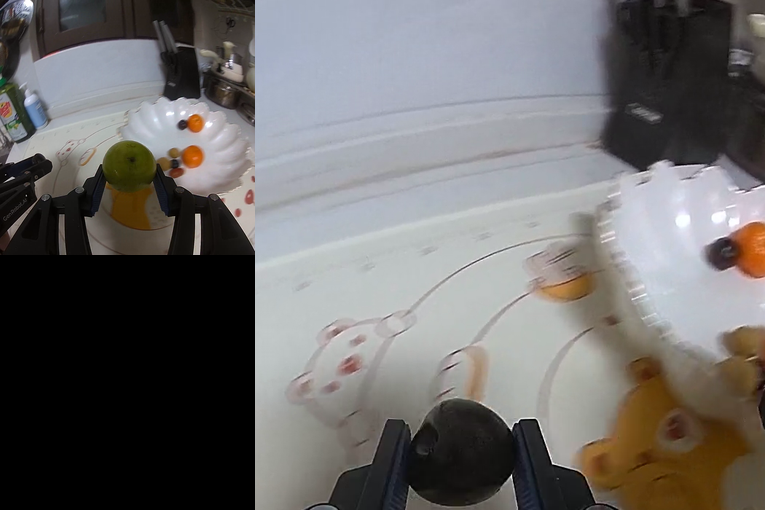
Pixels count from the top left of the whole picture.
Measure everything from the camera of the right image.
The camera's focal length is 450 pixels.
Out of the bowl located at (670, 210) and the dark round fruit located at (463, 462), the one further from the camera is the bowl.
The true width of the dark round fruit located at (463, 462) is 2.7 cm.
